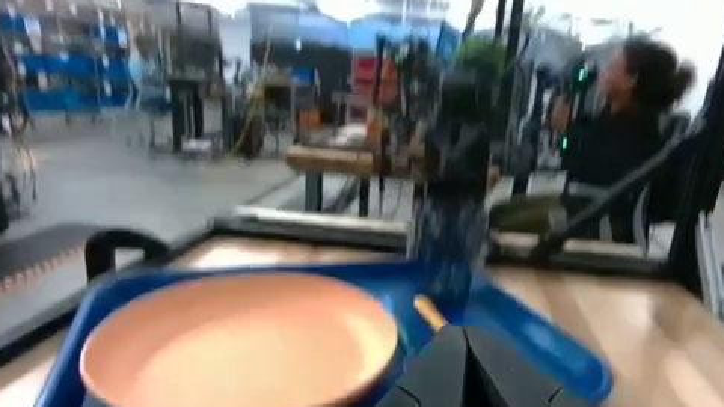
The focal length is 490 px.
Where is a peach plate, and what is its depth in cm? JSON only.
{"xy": [236, 356], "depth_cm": 44.2}
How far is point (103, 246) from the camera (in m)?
0.61
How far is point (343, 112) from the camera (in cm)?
531.6
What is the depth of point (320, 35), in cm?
507.2
